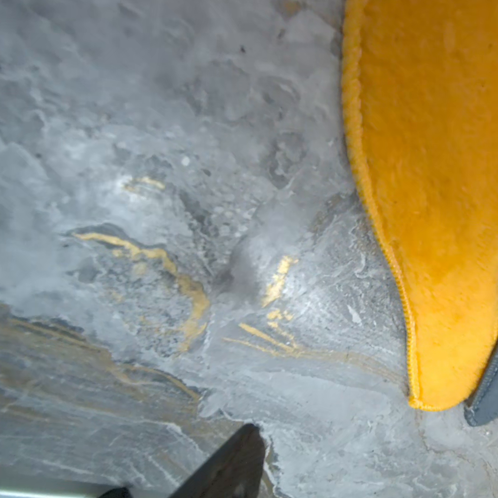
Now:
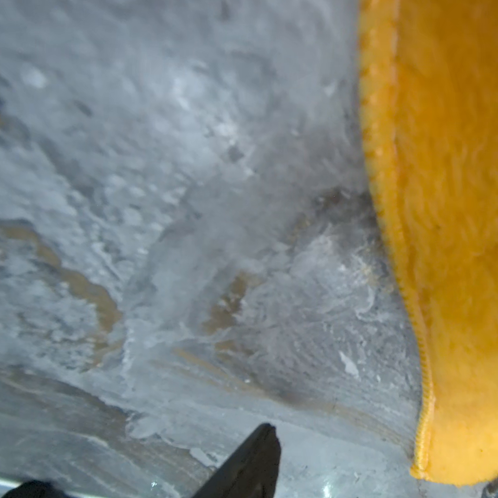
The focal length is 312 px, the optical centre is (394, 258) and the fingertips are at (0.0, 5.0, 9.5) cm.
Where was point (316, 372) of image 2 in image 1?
[333, 326]
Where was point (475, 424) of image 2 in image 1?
[444, 341]
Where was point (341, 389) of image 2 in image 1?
[351, 338]
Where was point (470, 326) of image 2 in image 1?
[424, 260]
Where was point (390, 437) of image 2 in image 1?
[389, 378]
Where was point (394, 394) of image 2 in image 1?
[387, 335]
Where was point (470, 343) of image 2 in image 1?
[426, 273]
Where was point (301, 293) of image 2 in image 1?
[321, 265]
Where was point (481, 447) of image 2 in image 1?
[453, 364]
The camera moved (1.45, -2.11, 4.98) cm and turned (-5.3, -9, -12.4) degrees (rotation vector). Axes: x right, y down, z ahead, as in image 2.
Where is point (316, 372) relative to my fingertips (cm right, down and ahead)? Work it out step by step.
In image 1: (333, 326)
Lens distortion: small
Corrected for the turn = (333, 326) rotated by (5.3, 9, 12.4) degrees = (373, 286)
Shift in y = 286 - 372 = -86 px
Pixels from centre = 286 - 258 = 28 px
Depth = (focal length * move down - pixels from centre * move ahead) / shift = (312 * (-2.11) - 28 * 4.98) / (-86) = (-658.32 - 139.44) / (-86) = -797.76 / (-86) = 9.3 cm
Right of the camera: about -2.3 cm
Down from the camera: about 3.2 cm
Offset = (right, down, depth) - fingertips = (-2.3, 3.2, 9.3) - (0.0, 5.0, 9.5) = (-2.3, -1.8, -0.2) cm
Between the fingers? maybe
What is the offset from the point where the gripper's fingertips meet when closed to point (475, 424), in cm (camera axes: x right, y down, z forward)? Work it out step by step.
In image 1: (444, 341)
Lens distortion: small
Corrected for the turn = (444, 341) rotated by (5.3, 9, 12.4) degrees = (477, 327)
Shift in y = 327 - 424 = -97 px
Pixels from centre = 327 - 258 = 69 px
Depth = (focal length * move down - pixels from centre * move ahead) / shift = (312 * (-2.11) - 69 * 4.98) / (-97) = (-658.32 - 343.62) / (-97) = -1001.94 / (-97) = 10.3 cm
Right of the camera: about 2.7 cm
Down from the camera: about 5.2 cm
Offset = (right, down, depth) - fingertips = (2.7, 5.2, 10.3) - (0.0, 5.0, 9.5) = (2.7, 0.2, 0.8) cm
Between the fingers? maybe
